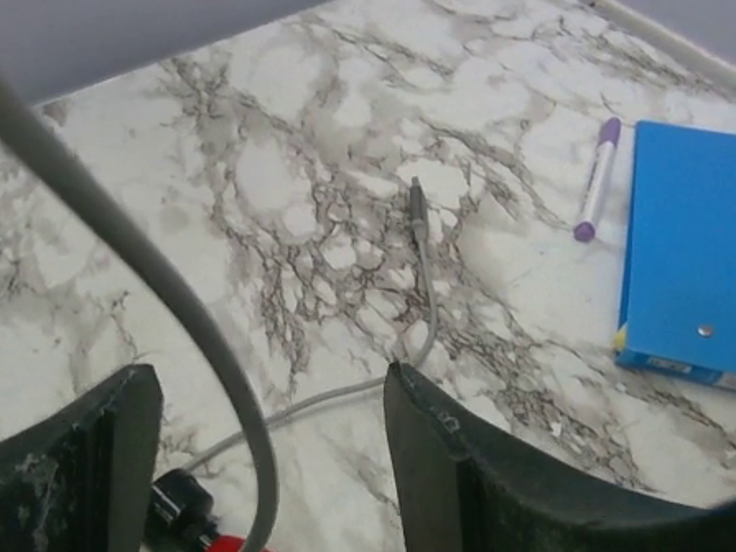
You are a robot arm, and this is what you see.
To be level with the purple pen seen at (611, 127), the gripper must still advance 32 cm.
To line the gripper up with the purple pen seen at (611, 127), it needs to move 25 cm right.
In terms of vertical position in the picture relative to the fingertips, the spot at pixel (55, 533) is further down.
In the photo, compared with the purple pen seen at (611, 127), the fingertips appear lower.
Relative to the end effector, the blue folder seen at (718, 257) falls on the right.
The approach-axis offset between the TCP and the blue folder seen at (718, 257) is 19 cm.
